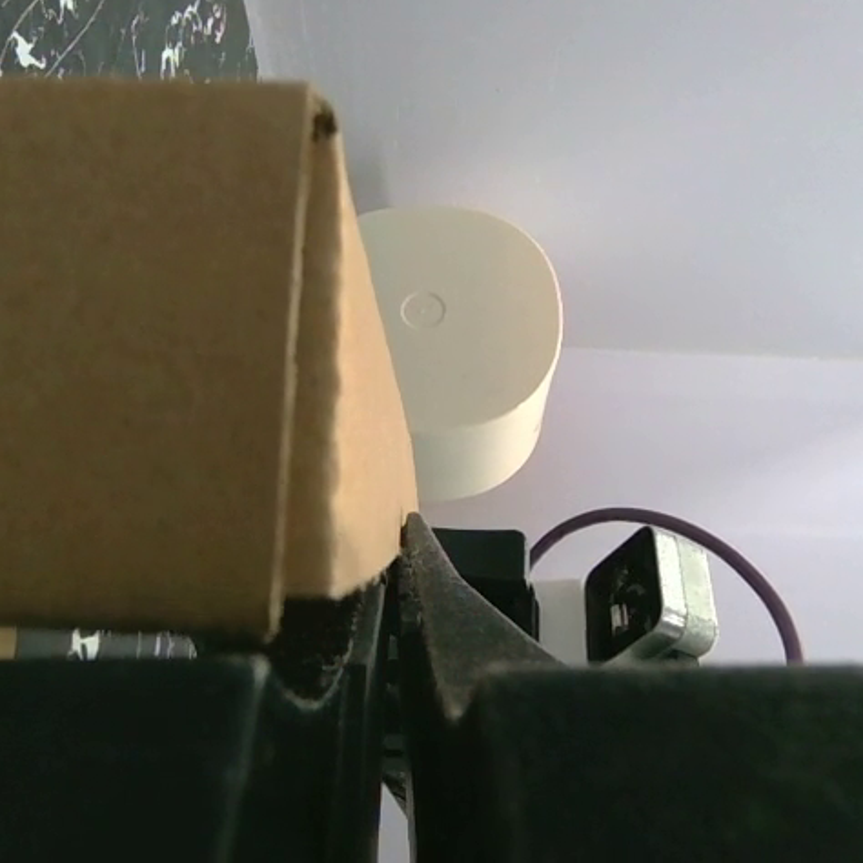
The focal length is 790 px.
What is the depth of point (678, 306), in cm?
87.2
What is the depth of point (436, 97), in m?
0.663
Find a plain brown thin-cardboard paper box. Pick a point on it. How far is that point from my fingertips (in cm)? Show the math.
Where the fingertips would meet: pixel (388, 527), depth: about 14.9 cm
Plain brown thin-cardboard paper box: pixel (20, 394), depth: about 6.9 cm
Ahead = object depth - fingertip depth = 6.9 - 14.9 = -8.0 cm
Right of the fingertips: about -3.1 cm
Down from the fingertips: about -2.1 cm
Total distance = sqrt(ahead^2 + right^2 + down^2) = sqrt((-8.0)^2 + (-3.1)^2 + (-2.1)^2) = 8.8 cm
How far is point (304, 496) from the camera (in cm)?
7.1
